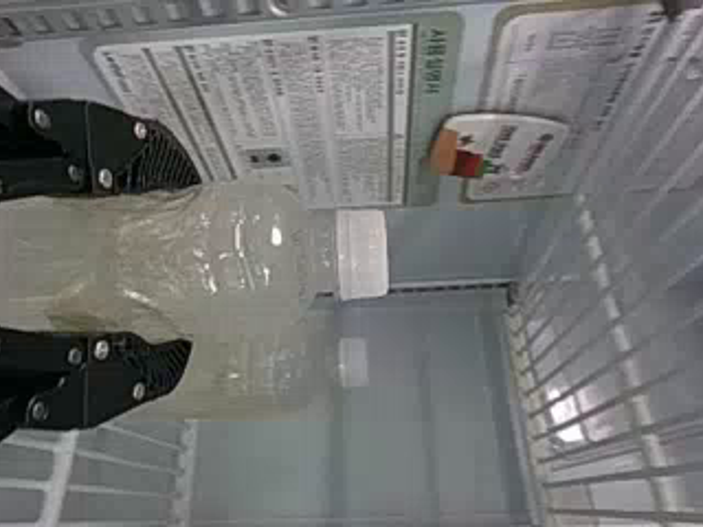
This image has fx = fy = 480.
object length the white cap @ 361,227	2.9 cm
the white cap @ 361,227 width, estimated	1.6 cm
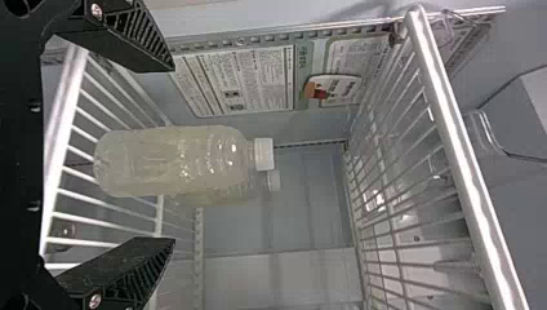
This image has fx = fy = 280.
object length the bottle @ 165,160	15.9 cm
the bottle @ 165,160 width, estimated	5.9 cm
